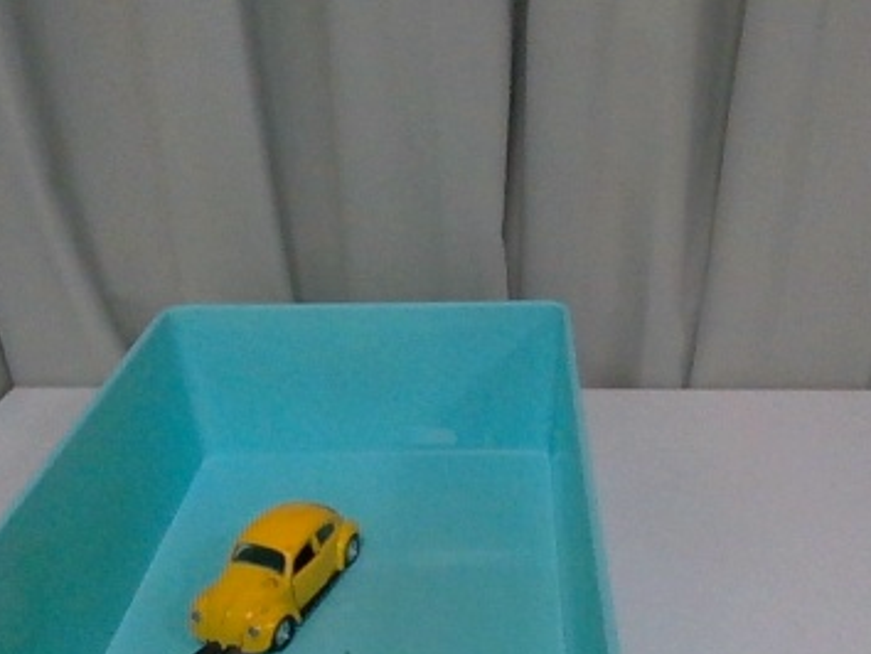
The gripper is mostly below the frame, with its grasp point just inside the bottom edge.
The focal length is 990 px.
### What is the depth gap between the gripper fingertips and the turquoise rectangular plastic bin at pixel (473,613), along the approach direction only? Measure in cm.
Close to 29.9cm.

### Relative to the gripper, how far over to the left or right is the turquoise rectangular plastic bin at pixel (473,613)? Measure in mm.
From here, 39mm to the left.

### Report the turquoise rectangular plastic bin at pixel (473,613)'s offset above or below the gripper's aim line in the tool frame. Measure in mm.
Shift 244mm down.

